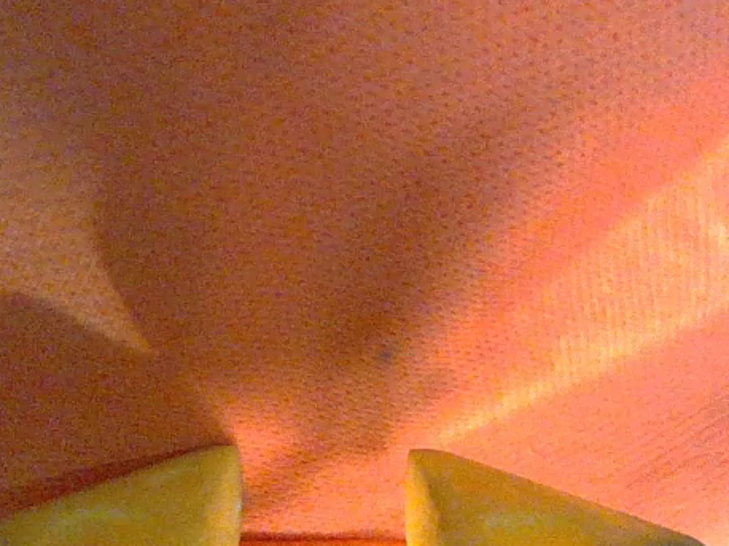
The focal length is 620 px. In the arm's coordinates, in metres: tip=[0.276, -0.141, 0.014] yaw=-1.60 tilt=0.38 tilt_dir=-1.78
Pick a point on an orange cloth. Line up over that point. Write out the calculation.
Orange cloth: pixel (336, 174)
Spot straight below the gripper: (319, 475)
Error right in the picture ≈ 0.003 m
Error up in the picture ≈ 0.048 m
Picture right, in the arm's axes = (cos(yaw), sin(yaw)) = (cos(-1.60), sin(-1.60)) = (-0.029, -1.000)
Picture up, in the arm's axes = (-sin(yaw), cos(yaw)) = (1.000, -0.029)
Move = error right * picture right + error up * picture up = 0.003 * (-0.029, -1.000) + 0.048 * (1.000, -0.029) = (0.048, -0.004) m
New position = tip + move = (0.276, -0.141) + (0.048, -0.004) = (0.324, -0.145) m
Length of the move = sqrt(0.048^2 + (-0.004)^2) = 0.048 m
Lined up already (within 0.02 m)? 0.048 >= 0.02, so no
